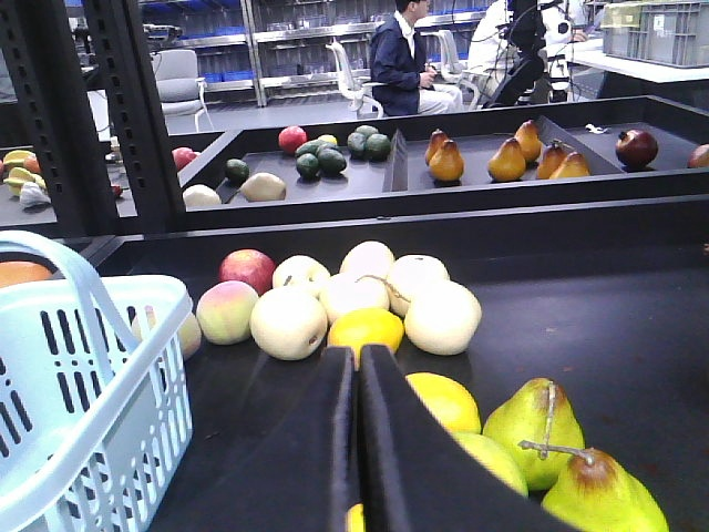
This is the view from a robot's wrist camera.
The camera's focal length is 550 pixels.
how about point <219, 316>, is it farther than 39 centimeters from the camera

yep

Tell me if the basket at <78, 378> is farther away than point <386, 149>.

nope

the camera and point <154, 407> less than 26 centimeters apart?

nope

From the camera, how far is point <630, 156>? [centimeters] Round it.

112 centimeters

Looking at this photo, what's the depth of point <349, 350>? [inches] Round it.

5 inches

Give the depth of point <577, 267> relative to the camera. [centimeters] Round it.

77 centimeters

